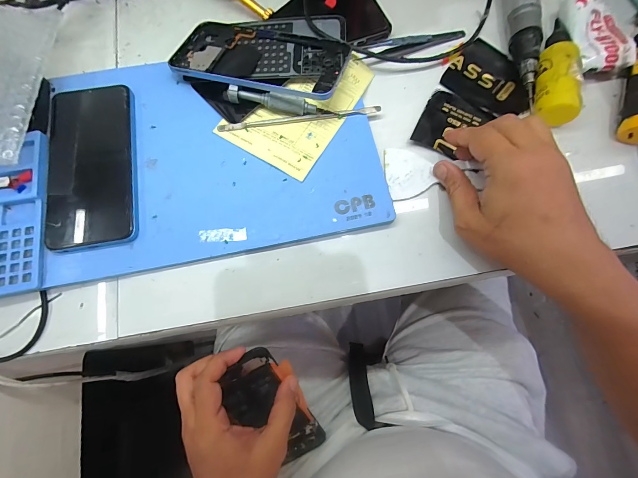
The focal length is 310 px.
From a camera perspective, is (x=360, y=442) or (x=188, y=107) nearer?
(x=188, y=107)

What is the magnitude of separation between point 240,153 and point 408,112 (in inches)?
6.95

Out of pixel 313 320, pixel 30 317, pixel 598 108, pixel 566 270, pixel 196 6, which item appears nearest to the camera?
pixel 566 270

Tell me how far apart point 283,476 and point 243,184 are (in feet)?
1.099

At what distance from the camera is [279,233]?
0.928 ft

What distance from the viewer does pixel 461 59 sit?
34.4 cm

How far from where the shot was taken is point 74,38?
0.351m

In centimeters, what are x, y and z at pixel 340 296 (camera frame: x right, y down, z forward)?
(1.9, 5.1, 27.7)

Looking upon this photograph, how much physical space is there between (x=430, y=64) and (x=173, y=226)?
12.48 inches

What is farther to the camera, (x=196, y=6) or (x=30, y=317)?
(x=196, y=6)

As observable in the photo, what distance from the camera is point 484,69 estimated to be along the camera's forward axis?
13.55 inches

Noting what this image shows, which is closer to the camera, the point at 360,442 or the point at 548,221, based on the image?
the point at 548,221

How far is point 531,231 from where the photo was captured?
0.219 meters

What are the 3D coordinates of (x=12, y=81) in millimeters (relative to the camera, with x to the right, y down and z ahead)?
(-271, -139, 275)

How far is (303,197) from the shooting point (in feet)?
0.956

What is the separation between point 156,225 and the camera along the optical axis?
0.285 meters

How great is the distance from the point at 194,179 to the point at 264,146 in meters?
0.073

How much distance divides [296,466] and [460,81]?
0.474 m

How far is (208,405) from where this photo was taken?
10.72 inches

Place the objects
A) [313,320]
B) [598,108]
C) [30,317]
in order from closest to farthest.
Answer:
[30,317] < [598,108] < [313,320]

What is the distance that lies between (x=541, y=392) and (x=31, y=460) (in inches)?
23.71

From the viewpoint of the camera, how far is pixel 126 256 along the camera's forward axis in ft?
0.904

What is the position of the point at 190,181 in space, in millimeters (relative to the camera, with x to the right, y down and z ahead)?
(-123, -54, 296)
